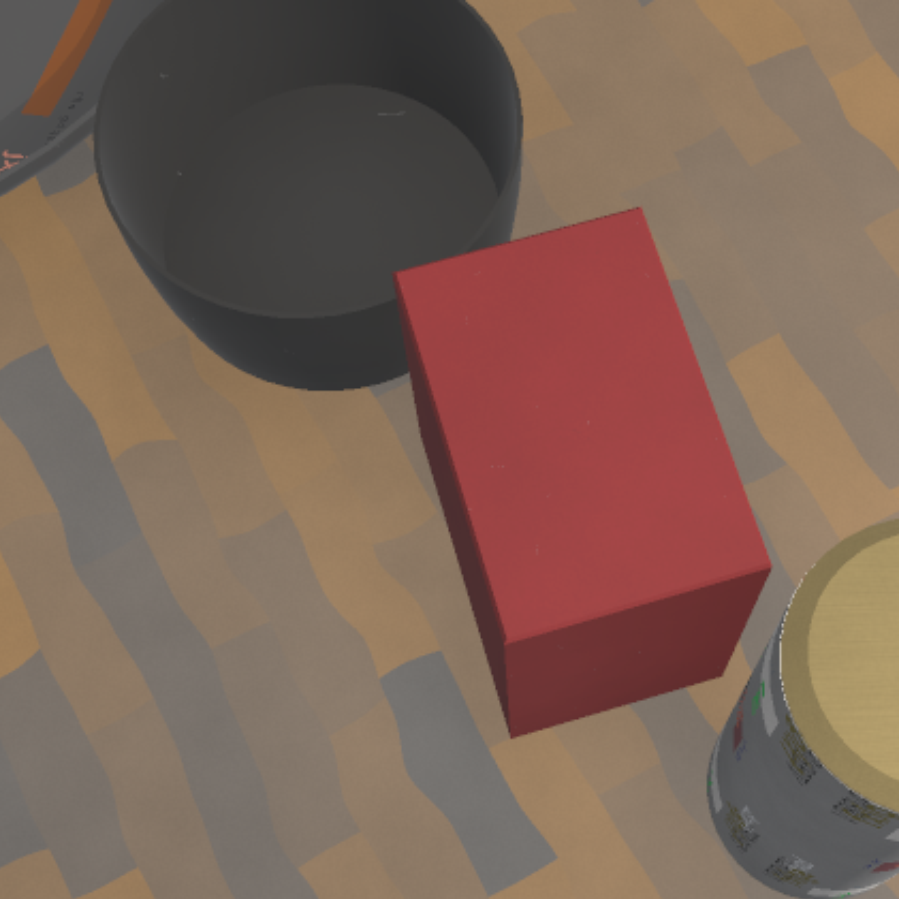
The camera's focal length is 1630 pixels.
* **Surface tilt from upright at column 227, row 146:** 90°
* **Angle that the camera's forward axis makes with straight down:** 22°
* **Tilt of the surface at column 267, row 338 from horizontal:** 87°
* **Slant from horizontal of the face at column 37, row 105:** 19°
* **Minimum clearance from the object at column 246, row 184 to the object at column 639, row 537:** 0.013 meters
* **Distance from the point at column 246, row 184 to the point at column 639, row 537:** 0.191 meters
